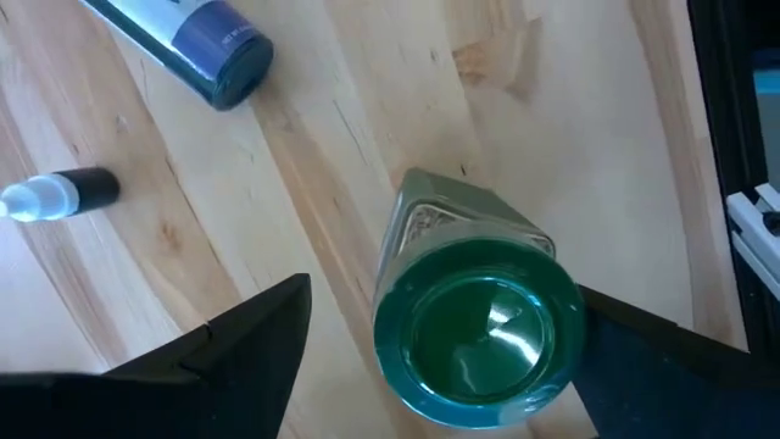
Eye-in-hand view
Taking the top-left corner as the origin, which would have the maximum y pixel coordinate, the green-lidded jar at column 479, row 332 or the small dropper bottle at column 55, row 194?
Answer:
the green-lidded jar
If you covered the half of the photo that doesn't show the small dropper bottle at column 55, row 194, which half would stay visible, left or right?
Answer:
left
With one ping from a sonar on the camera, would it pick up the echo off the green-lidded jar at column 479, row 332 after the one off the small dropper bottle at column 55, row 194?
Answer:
no
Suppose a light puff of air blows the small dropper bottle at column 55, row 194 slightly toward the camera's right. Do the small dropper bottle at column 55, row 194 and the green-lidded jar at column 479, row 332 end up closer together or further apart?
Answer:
closer together
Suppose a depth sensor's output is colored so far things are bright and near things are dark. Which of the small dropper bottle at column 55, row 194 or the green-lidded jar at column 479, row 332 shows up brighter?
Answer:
the small dropper bottle
